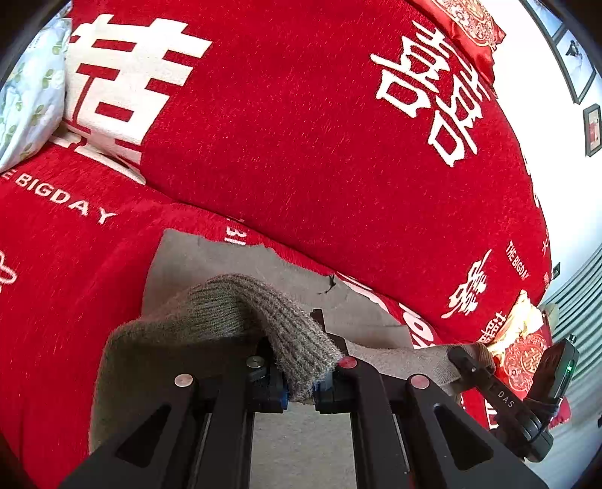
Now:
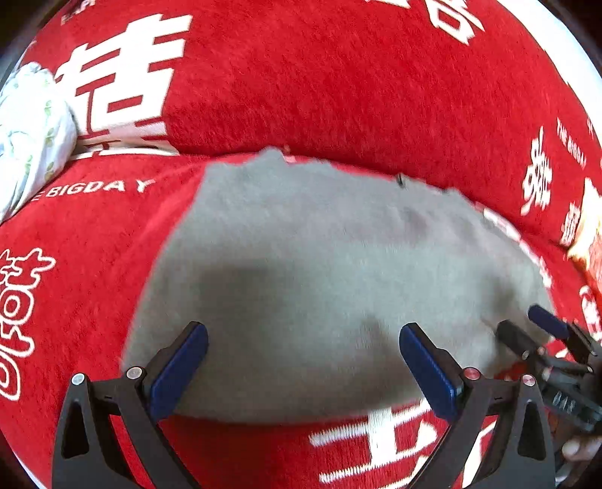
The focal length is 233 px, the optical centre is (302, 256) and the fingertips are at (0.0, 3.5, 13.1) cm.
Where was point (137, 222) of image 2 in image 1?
[93, 262]
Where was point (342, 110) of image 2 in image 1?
[303, 208]
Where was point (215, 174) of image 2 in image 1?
[172, 240]
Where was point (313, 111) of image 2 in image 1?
[276, 199]
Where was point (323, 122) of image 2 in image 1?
[281, 212]
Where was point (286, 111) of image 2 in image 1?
[252, 191]
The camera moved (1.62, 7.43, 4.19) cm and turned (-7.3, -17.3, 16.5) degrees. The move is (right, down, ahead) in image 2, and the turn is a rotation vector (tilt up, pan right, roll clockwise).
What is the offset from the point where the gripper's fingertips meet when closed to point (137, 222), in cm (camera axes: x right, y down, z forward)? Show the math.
Match in image 1: (93, 262)
Lens distortion: too large to triangulate
Depth by eye ≈ 20.4 cm
Right of the camera ≈ -18.0 cm
Down from the camera ≈ -3.7 cm
Offset = (right, down, depth) - fingertips = (-18.0, -3.7, 20.4) - (0.0, 3.5, 13.1) = (-18.0, -7.2, 7.3) cm
Between the fingers? no
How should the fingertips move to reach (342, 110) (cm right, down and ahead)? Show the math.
Match in image 1: (303, 208)
Lens distortion: too large to triangulate
Depth by eye ≈ 26.2 cm
Right of the camera ≈ 5.3 cm
Down from the camera ≈ -19.4 cm
Offset = (right, down, depth) - fingertips = (5.3, -19.4, 26.2) - (0.0, 3.5, 13.1) = (5.3, -22.9, 13.1) cm
Between the fingers? no
